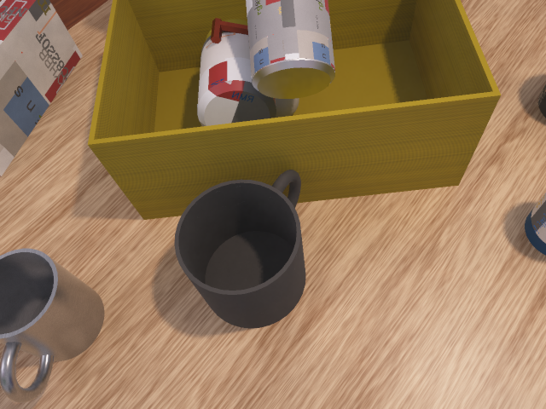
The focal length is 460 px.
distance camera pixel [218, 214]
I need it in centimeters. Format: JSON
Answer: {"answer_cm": 37.6}
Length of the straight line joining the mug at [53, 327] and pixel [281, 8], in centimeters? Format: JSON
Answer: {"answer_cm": 28.8}
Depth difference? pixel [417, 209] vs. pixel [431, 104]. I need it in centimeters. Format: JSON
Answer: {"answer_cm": 9.2}
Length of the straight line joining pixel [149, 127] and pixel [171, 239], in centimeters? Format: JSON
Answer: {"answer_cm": 12.8}
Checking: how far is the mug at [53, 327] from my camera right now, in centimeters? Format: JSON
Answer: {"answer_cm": 33.3}
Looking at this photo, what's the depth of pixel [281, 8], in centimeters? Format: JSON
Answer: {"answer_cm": 33.5}
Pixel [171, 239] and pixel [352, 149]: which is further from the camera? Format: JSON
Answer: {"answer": "pixel [171, 239]"}
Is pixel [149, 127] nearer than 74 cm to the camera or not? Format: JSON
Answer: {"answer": true}
